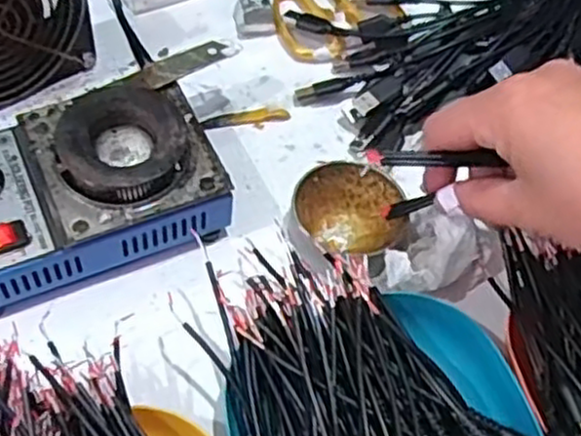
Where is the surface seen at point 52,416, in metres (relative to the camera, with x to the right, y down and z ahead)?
(-0.101, 0.084, 0.304)

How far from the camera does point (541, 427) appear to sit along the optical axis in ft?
1.138

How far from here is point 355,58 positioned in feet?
1.639

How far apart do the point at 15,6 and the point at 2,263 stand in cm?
15.7

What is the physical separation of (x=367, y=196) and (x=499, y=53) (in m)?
0.129

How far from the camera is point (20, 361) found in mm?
315

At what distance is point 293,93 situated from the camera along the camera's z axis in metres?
0.484

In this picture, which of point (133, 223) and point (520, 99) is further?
point (133, 223)

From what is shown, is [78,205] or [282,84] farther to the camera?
[282,84]

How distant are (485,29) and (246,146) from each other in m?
0.172

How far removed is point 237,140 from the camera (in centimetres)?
46.2

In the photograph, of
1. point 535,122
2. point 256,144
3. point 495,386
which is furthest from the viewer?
point 256,144

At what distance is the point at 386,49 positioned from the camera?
499 mm

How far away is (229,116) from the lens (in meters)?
0.469

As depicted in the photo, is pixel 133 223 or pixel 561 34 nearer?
pixel 133 223

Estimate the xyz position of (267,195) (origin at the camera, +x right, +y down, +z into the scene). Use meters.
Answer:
(-0.014, -0.013, 0.441)

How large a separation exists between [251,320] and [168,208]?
0.251ft

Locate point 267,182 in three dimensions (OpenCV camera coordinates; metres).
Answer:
(-0.014, -0.021, 0.447)

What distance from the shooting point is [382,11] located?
51.4cm

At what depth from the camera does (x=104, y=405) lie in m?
0.315

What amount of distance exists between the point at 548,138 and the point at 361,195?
148 millimetres

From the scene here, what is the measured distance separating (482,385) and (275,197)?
0.155 metres

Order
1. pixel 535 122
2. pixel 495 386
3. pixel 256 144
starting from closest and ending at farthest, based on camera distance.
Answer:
1. pixel 535 122
2. pixel 495 386
3. pixel 256 144
